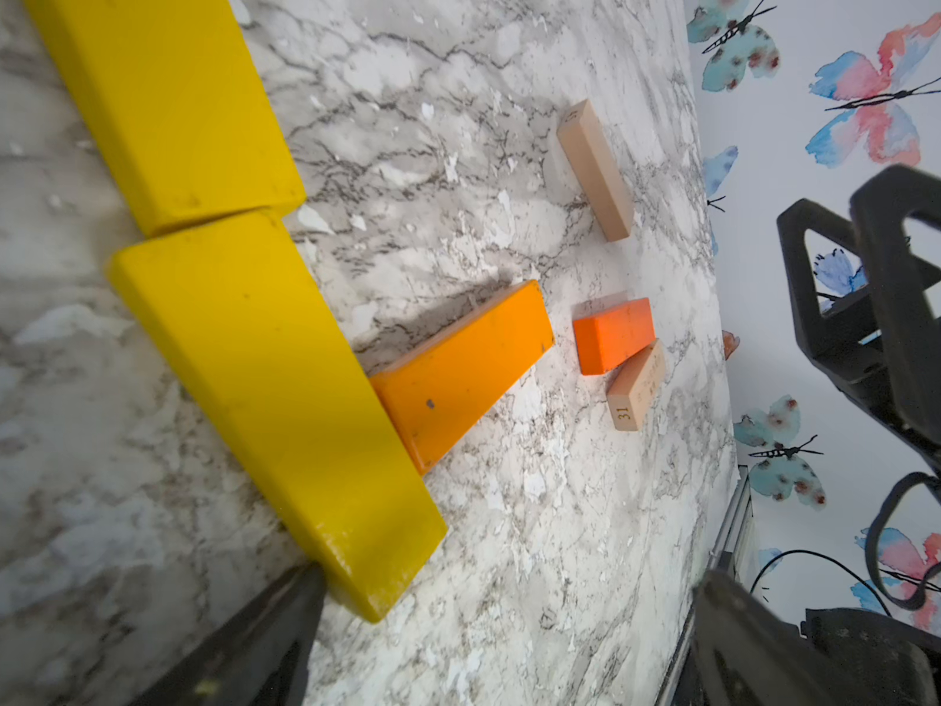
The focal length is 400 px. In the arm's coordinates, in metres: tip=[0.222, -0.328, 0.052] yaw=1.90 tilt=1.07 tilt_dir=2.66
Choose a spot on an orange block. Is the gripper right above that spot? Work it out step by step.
Orange block: at (443, 386)
Going straight down, the gripper lands at: (429, 564)
Offset right in the picture ≈ 0.005 m
Offset up in the picture ≈ 0.047 m
Picture right, in the arm's axes = (cos(yaw), sin(yaw)) = (cos(1.90), sin(1.90)) = (-0.323, 0.946)
Picture up, in the arm's axes = (-sin(yaw), cos(yaw)) = (-0.946, -0.323)
Move = offset right × picture right + offset up × picture up = 0.005 × (-0.323, 0.946) + 0.047 × (-0.946, -0.323) = (-0.046, -0.010) m
Target = tip + move = (0.222, -0.328) + (-0.046, -0.010) = (0.176, -0.338) m
Distance to move = √((-0.046)² + (-0.010)²) = 0.047 m
Lined up (within 0.02 m)? 0.047 ≥ 0.02, so no
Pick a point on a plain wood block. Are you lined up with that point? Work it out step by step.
Plain wood block: at (584, 143)
Going straight down, the gripper lands at: (429, 564)
Offset right in the picture ≈ 0.105 m
Offset up in the picture ≈ 0.184 m
Picture right, in the arm's axes = (cos(yaw), sin(yaw)) = (cos(1.90), sin(1.90)) = (-0.323, 0.946)
Picture up, in the arm's axes = (-sin(yaw), cos(yaw)) = (-0.946, -0.323)
Move = offset right × picture right + offset up × picture up = 0.105 × (-0.323, 0.946) + 0.184 × (-0.946, -0.323) = (-0.208, 0.040) m
Target = tip + move = (0.222, -0.328) + (-0.208, 0.040) = (0.014, -0.288) m
Distance to move = √((-0.208)² + 0.040²) = 0.212 m
Lined up (within 0.02 m)? 0.212 ≥ 0.02, so no
